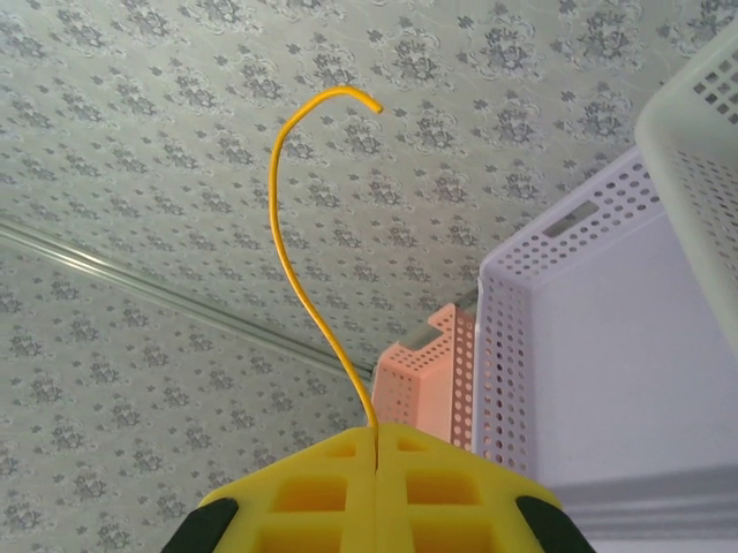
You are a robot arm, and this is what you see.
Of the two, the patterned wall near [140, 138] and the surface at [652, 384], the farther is the patterned wall near [140, 138].
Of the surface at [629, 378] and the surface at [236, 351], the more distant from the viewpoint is the surface at [236, 351].
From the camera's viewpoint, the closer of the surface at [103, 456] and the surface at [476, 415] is the surface at [476, 415].
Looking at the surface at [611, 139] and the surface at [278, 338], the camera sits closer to the surface at [611, 139].
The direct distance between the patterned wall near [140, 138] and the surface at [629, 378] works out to 65 cm.
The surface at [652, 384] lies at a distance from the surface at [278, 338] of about 73 cm.
